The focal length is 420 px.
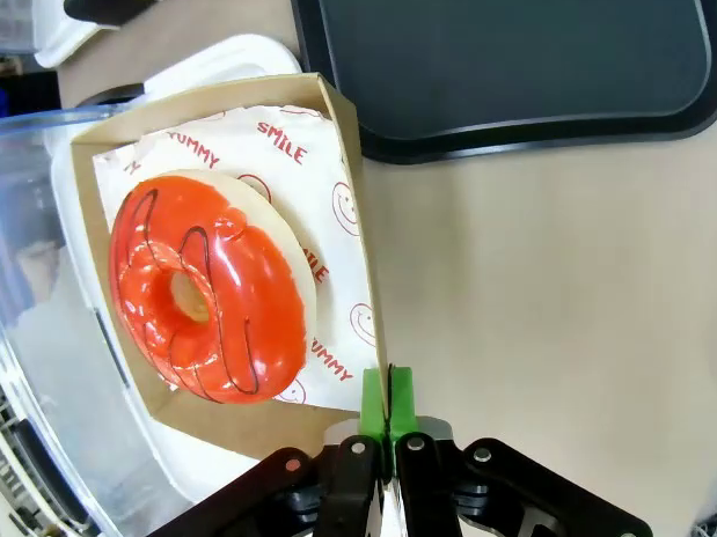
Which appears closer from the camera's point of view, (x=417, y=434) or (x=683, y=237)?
(x=417, y=434)

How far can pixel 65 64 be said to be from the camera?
1.088 feet

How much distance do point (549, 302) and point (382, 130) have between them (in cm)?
15.1

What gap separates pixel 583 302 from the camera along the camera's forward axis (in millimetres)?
241

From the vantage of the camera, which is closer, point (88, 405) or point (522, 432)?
point (522, 432)

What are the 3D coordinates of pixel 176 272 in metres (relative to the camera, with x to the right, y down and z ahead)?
(-0.067, 0.001, 0.144)

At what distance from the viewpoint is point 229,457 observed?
1.338 feet

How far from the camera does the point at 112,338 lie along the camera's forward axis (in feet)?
1.319

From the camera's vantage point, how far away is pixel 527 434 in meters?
0.285

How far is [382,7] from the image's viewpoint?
22.2 cm

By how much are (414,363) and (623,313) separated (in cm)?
15.1

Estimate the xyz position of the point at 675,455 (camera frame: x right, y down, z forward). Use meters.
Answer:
(0.256, 0.150, 0.245)

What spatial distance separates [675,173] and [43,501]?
429 millimetres

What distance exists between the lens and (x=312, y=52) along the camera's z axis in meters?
0.240

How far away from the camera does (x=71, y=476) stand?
196 mm

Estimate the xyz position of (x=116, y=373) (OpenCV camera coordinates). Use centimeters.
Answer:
(-27.4, 11.8, 41.2)

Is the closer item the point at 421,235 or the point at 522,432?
the point at 421,235

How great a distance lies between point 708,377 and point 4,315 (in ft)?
1.526

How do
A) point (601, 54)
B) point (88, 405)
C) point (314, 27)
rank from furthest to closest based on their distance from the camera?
point (88, 405)
point (314, 27)
point (601, 54)

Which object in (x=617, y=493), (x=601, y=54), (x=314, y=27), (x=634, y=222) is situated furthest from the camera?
(x=617, y=493)

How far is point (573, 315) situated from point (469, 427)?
11.9cm

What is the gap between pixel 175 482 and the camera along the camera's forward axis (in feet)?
1.487

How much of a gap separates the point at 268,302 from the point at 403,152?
156 millimetres
